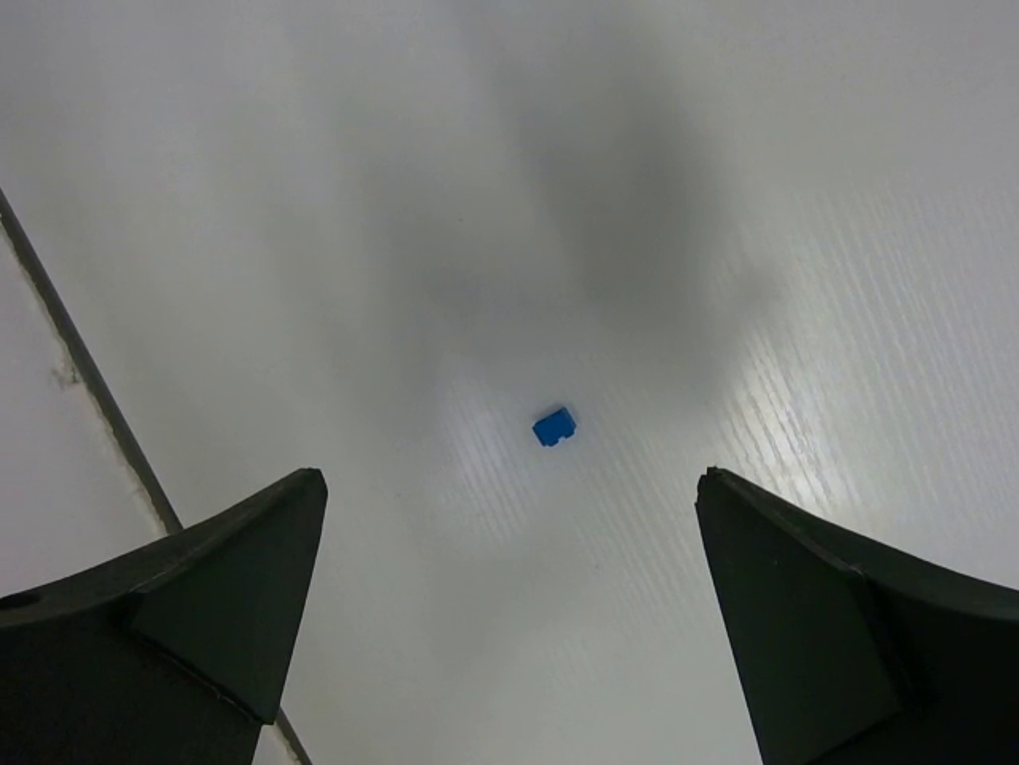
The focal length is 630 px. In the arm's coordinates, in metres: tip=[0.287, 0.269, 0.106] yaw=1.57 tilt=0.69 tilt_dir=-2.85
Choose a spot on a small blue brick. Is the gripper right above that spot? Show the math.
Small blue brick: pixel (558, 426)
Going straight down, the gripper lands at: (578, 385)
Gap right in the image ≈ -0.008 m
Gap up in the image ≈ -0.017 m
Image right, in the arm's axes = (cos(yaw), sin(yaw)) = (cos(1.57), sin(1.57)) = (0.001, 1.000)
Image up, in the arm's axes = (-sin(yaw), cos(yaw)) = (-1.000, 0.001)
Move = gap right × image right + gap up × image up = -0.008 × (0.001, 1.000) + (-0.017) × (-1.000, 0.001) = (0.017, -0.008) m
New position = tip + move = (0.287, 0.269) + (0.017, -0.008) = (0.304, 0.261) m
Distance to move = √(0.017² + (-0.008)²) = 0.019 m
Lined up (within 0.02 m)? 0.019 < 0.02, so yes
